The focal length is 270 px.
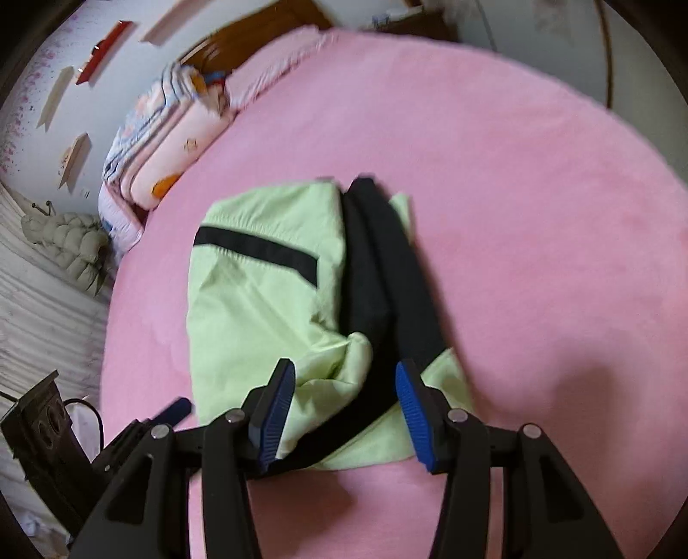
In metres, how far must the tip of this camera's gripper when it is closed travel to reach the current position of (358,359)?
0.05

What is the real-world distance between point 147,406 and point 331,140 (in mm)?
646

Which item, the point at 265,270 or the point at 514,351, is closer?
the point at 514,351

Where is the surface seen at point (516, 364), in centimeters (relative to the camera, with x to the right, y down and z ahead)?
(11.8, 4.7, 15.0)

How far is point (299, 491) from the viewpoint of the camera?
0.618 ft

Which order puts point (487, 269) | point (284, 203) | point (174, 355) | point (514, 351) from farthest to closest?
point (174, 355) > point (284, 203) > point (487, 269) > point (514, 351)

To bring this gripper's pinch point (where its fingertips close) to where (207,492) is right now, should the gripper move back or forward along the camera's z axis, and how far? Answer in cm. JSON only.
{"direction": "back", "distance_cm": 8.4}

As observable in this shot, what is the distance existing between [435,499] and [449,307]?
0.488 feet

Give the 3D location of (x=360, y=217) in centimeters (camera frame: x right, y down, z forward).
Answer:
(1.4, -7.8, 25.1)

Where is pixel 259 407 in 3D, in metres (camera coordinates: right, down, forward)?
(-0.030, 0.039, 0.083)

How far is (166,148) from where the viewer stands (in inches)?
32.97

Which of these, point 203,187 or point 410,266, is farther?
point 203,187

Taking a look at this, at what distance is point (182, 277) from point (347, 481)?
0.53 metres

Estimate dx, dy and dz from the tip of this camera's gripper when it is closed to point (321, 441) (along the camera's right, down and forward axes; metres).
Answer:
(-0.020, 0.077, 0.055)

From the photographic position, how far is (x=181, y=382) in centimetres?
36.6

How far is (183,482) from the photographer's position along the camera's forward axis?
5.6 cm

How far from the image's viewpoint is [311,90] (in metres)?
0.59

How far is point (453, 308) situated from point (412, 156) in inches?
7.92

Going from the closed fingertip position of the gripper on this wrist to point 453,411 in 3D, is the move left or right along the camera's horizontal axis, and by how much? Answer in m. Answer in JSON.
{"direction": "right", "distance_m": 0.033}

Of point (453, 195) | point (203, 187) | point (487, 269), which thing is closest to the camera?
point (487, 269)

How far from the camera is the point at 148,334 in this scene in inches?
20.48

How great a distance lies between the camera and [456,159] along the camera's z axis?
0.808ft

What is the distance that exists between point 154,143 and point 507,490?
1387mm

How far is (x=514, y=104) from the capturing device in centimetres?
22.9

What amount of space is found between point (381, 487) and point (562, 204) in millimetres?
283

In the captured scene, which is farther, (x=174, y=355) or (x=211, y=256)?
(x=174, y=355)

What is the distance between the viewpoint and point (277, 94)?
0.76 metres
